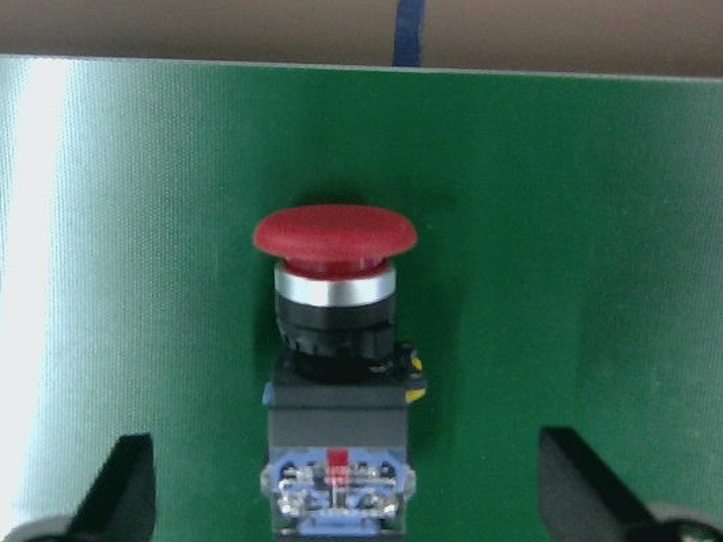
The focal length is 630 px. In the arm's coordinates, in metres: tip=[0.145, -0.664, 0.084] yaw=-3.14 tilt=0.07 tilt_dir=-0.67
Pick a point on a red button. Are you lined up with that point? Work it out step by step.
Red button: pixel (341, 242)
Where the gripper would land: (341, 443)
Offset right in the picture ≈ 0.001 m
Offset up in the picture ≈ 0.051 m
Picture right, in the arm's axes = (cos(yaw), sin(yaw)) = (cos(-3.14), sin(-3.14)) = (-1.000, -0.002)
Picture up, in the arm's axes = (-sin(yaw), cos(yaw)) = (0.002, -1.000)
Move = offset right × picture right + offset up × picture up = 0.001 × (-1.000, -0.002) + 0.051 × (0.002, -1.000) = (-0.001, -0.051) m
Target = tip + move = (0.145, -0.664) + (-0.001, -0.051) = (0.144, -0.715) m
Distance to move = √((-0.001)² + (-0.051)²) = 0.051 m
Lined up (within 0.02 m)? 0.051 ≥ 0.02, so no
